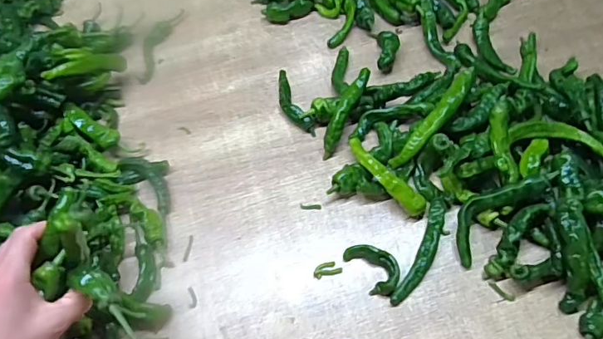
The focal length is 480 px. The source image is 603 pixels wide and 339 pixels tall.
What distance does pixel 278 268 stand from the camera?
57.3 centimetres

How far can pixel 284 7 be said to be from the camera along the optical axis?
754 millimetres

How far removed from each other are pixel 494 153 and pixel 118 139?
48.7 centimetres

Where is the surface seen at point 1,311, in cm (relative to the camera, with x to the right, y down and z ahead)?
(-22.5, 10.6, 35.4)

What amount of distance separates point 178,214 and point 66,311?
24.3 cm

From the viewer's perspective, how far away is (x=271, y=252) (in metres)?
0.583

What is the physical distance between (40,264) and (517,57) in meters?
0.643

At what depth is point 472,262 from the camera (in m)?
0.570

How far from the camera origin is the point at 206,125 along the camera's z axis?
0.674 m

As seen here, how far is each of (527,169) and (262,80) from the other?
37.8 centimetres

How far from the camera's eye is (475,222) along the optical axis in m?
0.586

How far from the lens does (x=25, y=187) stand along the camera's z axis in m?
0.554

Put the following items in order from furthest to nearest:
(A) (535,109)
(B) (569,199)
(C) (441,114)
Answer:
(A) (535,109)
(C) (441,114)
(B) (569,199)

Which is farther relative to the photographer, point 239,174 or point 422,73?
point 422,73

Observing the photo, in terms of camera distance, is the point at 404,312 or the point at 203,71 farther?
the point at 203,71

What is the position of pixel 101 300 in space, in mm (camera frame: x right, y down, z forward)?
(-154, 100, 366)

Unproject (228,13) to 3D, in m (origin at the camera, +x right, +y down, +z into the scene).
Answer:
(-0.120, -0.258, 0.778)

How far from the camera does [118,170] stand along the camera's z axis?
0.622m

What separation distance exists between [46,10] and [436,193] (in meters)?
0.695

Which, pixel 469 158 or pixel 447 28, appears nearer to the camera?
pixel 469 158

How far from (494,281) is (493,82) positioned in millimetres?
274

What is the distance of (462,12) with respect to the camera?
75.2 cm

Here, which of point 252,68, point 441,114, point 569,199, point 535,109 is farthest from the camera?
point 252,68
